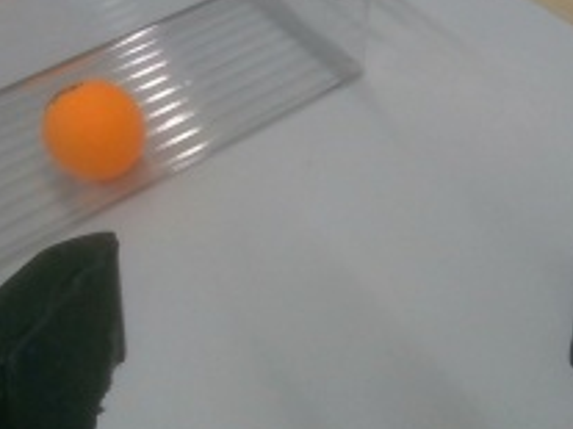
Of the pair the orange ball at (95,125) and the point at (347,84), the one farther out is the point at (347,84).
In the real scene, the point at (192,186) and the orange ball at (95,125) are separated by 0.047 metres, point to point.
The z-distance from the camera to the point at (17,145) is 0.273 metres.
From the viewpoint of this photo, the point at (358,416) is 0.197 metres away.
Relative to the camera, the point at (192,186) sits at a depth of 0.256 metres.
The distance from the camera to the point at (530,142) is 0.263 metres.
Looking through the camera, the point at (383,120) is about 0.274 metres away.
